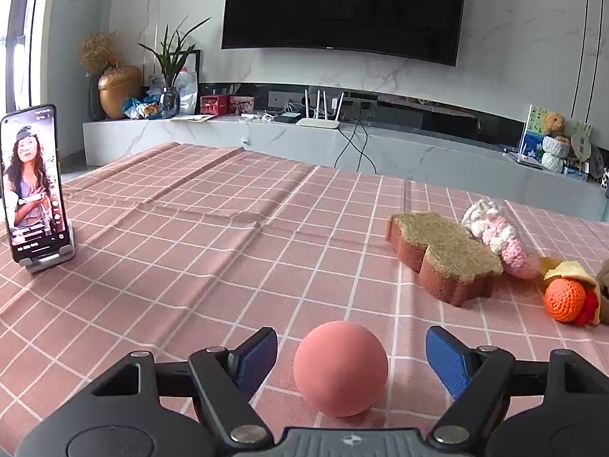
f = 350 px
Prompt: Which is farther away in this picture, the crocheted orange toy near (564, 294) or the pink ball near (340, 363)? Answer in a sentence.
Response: For the crocheted orange toy near (564, 294) versus the pink ball near (340, 363), the deeper object is the crocheted orange toy.

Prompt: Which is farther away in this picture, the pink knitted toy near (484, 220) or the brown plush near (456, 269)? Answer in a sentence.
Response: For the pink knitted toy near (484, 220) versus the brown plush near (456, 269), the deeper object is the pink knitted toy.

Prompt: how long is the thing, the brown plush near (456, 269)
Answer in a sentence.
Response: Measured end to end, the brown plush near (456, 269) is approximately 126 mm.

